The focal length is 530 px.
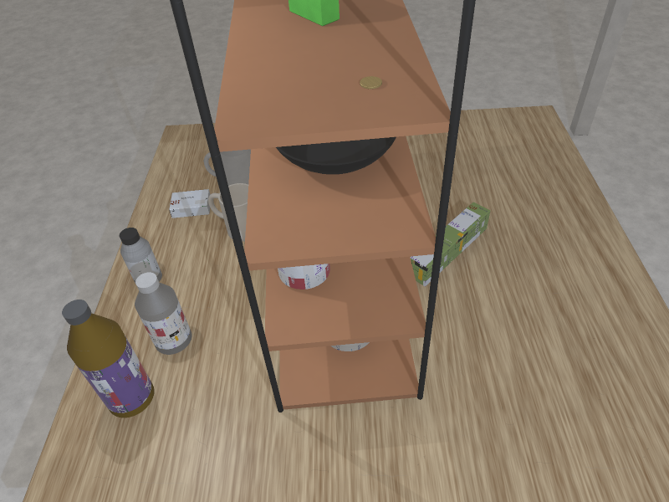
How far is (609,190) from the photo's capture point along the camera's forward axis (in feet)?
6.999

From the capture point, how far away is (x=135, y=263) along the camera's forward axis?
907 mm

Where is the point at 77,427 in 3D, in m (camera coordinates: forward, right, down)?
(0.771, -0.372, 0.255)

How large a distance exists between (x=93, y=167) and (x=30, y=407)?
1.209 meters

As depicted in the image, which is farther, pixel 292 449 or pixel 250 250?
pixel 292 449

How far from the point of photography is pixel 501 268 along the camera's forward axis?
94.2cm

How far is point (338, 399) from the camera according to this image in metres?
0.769

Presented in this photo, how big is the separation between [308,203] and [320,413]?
326mm

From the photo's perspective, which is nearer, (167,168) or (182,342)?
(182,342)

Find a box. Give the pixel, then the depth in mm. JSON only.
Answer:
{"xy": [190, 203], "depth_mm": 1075}

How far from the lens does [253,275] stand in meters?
0.961

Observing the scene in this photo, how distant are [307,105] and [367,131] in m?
0.067

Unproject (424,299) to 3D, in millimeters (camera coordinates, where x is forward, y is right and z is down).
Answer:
(903, 152, 82)

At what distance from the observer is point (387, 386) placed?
0.780 m

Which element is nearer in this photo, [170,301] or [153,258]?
[170,301]

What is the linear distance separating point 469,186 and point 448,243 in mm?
233

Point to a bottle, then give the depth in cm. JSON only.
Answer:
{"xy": [161, 315], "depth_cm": 78.3}

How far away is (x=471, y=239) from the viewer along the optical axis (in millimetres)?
979

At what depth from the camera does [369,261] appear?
75.1 cm
